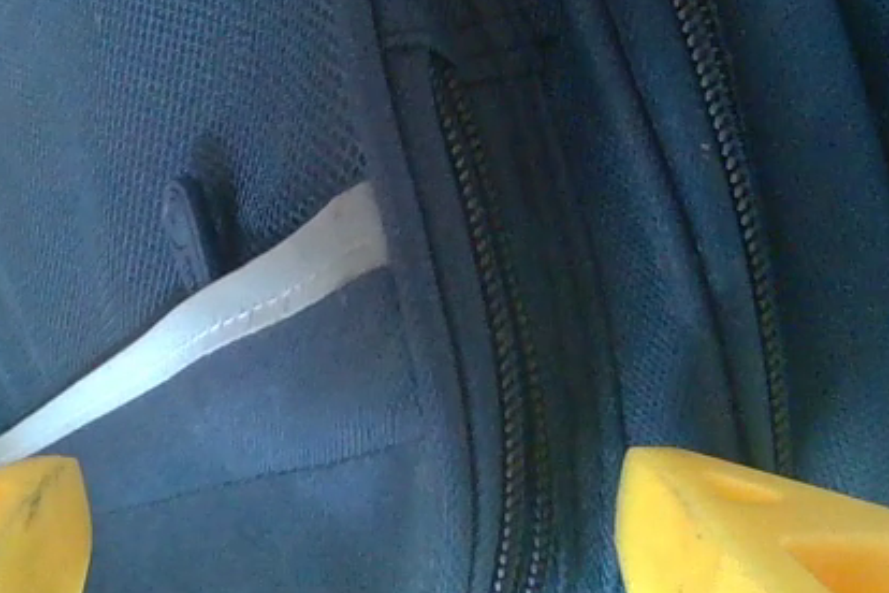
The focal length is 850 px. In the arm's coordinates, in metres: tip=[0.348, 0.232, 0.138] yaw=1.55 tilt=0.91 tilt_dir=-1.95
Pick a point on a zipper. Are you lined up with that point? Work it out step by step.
Zipper: at (527, 484)
Spot straight below the gripper: (434, 457)
Gap right in the image ~ 0.007 m
Gap up in the image ~ -0.004 m
Image right, in the arm's axes = (cos(yaw), sin(yaw)) = (cos(1.55), sin(1.55)) = (0.021, 1.000)
Image up, in the arm's axes = (-sin(yaw), cos(yaw)) = (-1.000, 0.021)
Move = gap right * image right + gap up * image up = 0.007 * (0.021, 1.000) + (-0.004) * (-1.000, 0.021) = (0.004, 0.007) m
New position = tip + move = (0.348, 0.232) + (0.004, 0.007) = (0.352, 0.239) m
Distance to move = sqrt(0.004**2 + 0.007**2) = 0.008 m
Lined up (within 0.02 m)? 0.008 < 0.02, so yes
